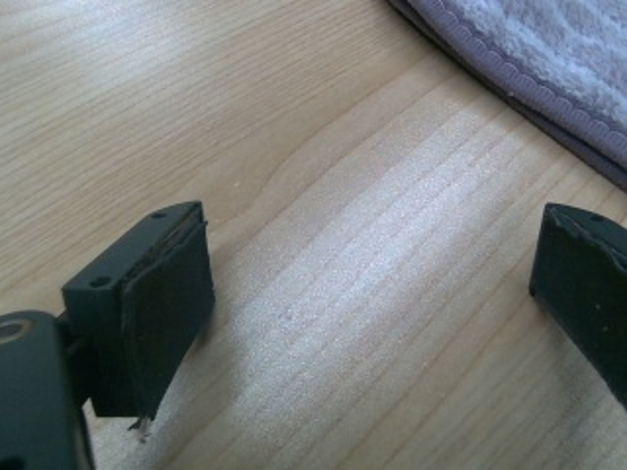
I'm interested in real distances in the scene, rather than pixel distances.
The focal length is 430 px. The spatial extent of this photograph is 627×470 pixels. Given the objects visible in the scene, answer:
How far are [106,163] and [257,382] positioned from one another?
75 millimetres

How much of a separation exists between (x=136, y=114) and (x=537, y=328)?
12.6 cm

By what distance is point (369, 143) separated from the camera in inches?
4.81

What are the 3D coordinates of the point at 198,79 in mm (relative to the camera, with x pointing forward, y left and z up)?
(135, 35, 49)

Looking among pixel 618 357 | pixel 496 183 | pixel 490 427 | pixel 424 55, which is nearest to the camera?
pixel 618 357

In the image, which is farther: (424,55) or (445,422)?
(424,55)

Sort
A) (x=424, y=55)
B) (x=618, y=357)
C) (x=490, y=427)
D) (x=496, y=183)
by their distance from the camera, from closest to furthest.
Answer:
(x=618, y=357), (x=490, y=427), (x=496, y=183), (x=424, y=55)

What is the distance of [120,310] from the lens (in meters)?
0.065

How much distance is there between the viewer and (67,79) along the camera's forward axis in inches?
5.42

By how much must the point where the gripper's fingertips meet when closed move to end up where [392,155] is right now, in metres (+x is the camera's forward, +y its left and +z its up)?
(0.010, -0.005, 0.025)

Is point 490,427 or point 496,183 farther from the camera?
point 496,183

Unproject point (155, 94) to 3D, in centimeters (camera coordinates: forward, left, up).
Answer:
(13.3, 4.8, 4.3)

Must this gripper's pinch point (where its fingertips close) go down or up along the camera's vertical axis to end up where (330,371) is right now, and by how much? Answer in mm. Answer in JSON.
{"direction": "down", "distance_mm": 29}

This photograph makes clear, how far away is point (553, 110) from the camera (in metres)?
0.119

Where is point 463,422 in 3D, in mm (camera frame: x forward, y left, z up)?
(90, -33, -41)

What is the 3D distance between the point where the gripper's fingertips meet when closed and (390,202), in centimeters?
1.2

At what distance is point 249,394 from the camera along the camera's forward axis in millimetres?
95

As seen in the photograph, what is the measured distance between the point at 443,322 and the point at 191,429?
0.201 feet

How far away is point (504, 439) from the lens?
0.088 m

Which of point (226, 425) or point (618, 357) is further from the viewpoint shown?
point (226, 425)

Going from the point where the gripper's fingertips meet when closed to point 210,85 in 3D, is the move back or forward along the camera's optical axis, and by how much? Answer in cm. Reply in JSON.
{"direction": "forward", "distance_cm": 2.4}

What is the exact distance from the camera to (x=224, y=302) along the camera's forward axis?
0.343 ft

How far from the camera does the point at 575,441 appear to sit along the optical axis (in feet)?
0.286

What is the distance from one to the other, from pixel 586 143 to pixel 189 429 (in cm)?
12.9

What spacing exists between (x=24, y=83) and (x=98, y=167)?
4.3 cm

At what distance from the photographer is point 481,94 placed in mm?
128

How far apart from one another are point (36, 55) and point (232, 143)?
0.075 metres
